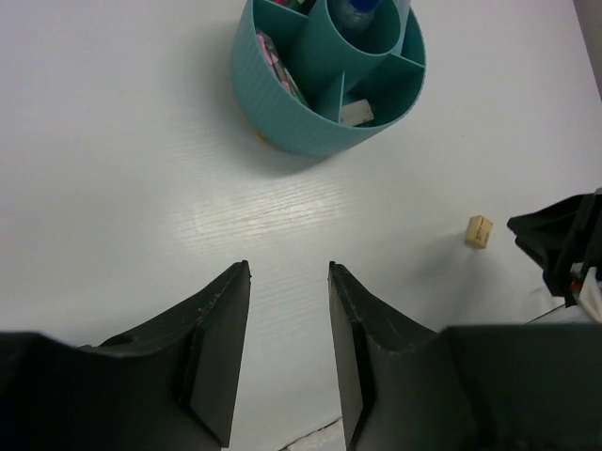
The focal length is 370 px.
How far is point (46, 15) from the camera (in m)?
0.280
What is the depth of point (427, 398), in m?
0.042
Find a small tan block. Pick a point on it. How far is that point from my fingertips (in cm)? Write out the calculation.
Where the fingertips would meet: pixel (287, 271), depth ~ 14.9 cm
Small tan block: pixel (480, 225), depth ~ 41.6 cm
Ahead = object depth - fingertip depth = 41.6 - 14.9 = 26.7 cm
Right of the fingertips ~ 20.6 cm
Down from the fingertips ~ -1.8 cm
Total distance = sqrt(ahead**2 + right**2 + down**2) = sqrt(26.7**2 + 20.6**2 + (-1.8)**2) = 33.8 cm
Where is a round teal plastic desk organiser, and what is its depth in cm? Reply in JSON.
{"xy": [335, 72], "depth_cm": 27.0}
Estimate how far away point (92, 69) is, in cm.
28.7
